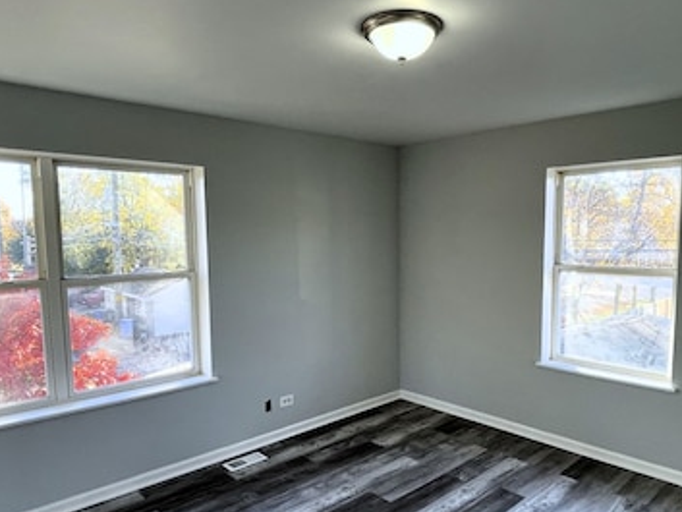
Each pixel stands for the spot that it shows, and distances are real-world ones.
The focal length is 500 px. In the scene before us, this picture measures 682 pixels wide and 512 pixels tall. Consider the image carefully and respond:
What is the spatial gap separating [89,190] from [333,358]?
2.32m

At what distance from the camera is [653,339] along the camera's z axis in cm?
329

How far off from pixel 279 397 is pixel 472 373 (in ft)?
5.56

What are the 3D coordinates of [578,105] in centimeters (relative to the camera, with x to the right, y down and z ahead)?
(158, -98, 327)

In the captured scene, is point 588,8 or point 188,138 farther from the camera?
point 188,138

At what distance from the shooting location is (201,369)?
3683 millimetres

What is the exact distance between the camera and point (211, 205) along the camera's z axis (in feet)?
11.9

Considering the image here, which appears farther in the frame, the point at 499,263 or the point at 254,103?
the point at 499,263

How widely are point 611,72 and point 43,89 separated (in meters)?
3.13

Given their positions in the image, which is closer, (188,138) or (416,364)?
(188,138)

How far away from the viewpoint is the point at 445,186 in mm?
4450

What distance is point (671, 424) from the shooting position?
10.3 feet

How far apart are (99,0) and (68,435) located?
2426 mm

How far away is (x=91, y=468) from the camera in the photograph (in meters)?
3.11

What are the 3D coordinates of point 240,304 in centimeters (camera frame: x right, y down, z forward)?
(-75, 38, 380)

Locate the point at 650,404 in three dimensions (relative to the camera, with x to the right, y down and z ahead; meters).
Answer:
(2.11, 1.02, 3.23)

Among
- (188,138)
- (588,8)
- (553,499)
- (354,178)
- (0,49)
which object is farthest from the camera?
(354,178)

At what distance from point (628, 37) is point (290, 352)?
3.10 meters

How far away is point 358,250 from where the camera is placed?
4.57 metres

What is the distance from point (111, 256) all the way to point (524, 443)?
3328 millimetres

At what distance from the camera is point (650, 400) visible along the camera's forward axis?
3231 millimetres

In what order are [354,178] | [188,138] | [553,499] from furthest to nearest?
[354,178] → [188,138] → [553,499]

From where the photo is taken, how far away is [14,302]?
9.67 ft
